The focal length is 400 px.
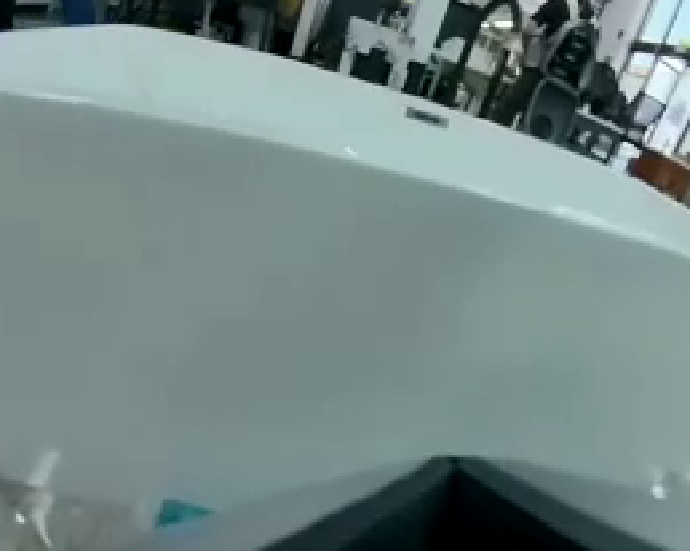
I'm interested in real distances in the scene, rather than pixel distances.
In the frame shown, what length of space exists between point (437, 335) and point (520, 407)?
19.2 cm

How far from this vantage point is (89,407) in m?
0.456

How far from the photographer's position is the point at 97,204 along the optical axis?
32.9 cm

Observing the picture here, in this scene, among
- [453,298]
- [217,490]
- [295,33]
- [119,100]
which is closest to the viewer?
[119,100]

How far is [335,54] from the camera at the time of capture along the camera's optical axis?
10.686 feet

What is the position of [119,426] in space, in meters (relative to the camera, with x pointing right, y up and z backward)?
(-0.282, -0.183, -0.473)

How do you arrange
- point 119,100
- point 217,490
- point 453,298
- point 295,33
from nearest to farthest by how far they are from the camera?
point 119,100 → point 453,298 → point 217,490 → point 295,33

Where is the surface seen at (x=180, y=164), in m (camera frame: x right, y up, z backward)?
(-0.131, 0.086, -0.313)

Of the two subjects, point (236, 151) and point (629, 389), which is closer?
point (236, 151)

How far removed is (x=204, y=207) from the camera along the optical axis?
1.092 feet

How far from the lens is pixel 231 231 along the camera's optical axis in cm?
34.5

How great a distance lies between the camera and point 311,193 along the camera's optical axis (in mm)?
329

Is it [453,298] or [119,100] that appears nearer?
[119,100]

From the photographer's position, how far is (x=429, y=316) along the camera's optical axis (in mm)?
402

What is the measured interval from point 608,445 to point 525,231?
49.9 centimetres

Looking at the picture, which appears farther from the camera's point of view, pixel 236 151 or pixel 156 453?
pixel 156 453

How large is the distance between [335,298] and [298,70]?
0.710m

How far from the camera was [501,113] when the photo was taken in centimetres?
247.5

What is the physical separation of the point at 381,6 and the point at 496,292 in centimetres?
343.6

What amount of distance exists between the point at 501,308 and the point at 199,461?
427mm

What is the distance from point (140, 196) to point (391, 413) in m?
0.354

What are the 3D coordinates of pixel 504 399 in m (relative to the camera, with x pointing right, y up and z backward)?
(0.200, -0.163, -0.480)

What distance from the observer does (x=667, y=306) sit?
0.417m
